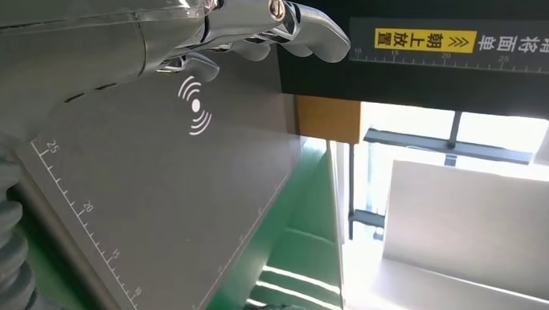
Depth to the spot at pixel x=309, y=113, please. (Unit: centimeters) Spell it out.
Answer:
Fifty-two centimetres.
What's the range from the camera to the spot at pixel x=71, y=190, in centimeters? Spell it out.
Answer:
Twenty centimetres.
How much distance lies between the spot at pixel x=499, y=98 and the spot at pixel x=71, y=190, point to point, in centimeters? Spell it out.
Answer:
Thirty-six centimetres.
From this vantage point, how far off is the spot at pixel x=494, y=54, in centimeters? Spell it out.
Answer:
Thirty-two centimetres.
